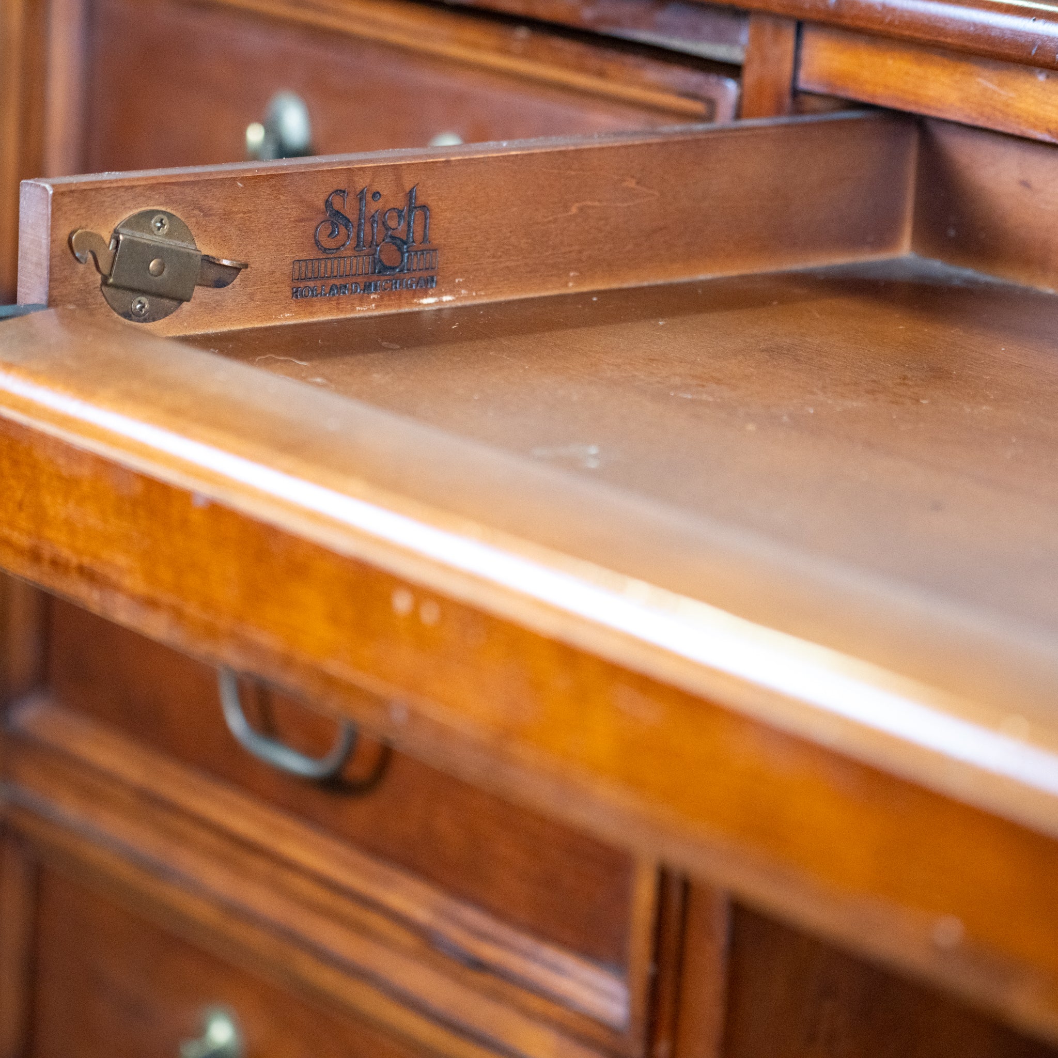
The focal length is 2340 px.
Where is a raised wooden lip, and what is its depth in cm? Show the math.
Position in the image: (500, 218)
Endpoints: (25, 256), (913, 186)
Apparent size = sqrt((913 - 25)^2 + (256 - 186)^2) = 891 px
True size ≈ 31.5 cm
Distance = focal length * true size / apparent size = 2340 * 31.5 / 891 = 82.7 cm
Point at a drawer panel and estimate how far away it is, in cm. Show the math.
Position in the image: (366, 800)
Endpoints: (53, 648), (628, 922)
Apparent size = sqrt((628 - 53)^2 + (922 - 648)^2) = 637 px
True size ≈ 30.4 cm
Distance = focal length * true size / apparent size = 2340 * 30.4 / 637 = 111.7 cm
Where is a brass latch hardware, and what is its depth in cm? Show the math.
Position in the image: (150, 265)
Endpoints: (70, 248), (235, 277)
Apparent size = sqrt((235 - 70)^2 + (277 - 248)^2) = 168 px
True size ≈ 5.3 cm
Distance = focal length * true size / apparent size = 2340 * 5.3 / 168 = 73.8 cm
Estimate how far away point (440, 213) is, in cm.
80.2
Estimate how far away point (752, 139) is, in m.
0.876
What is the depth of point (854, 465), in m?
0.667
